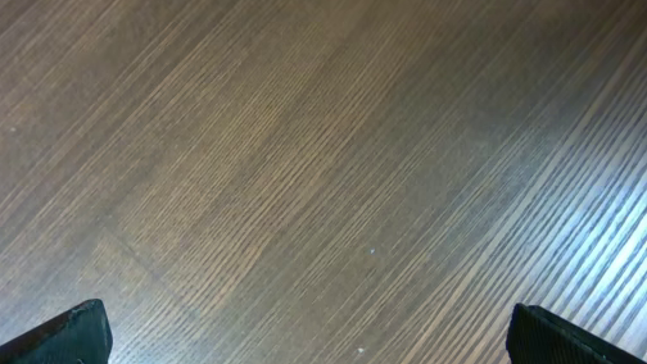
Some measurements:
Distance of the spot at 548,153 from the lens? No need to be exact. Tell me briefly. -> 30 cm, roughly.
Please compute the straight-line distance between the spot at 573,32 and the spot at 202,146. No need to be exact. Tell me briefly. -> I'd say 29 cm.
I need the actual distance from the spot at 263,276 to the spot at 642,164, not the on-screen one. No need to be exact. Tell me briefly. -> Just about 29 cm.
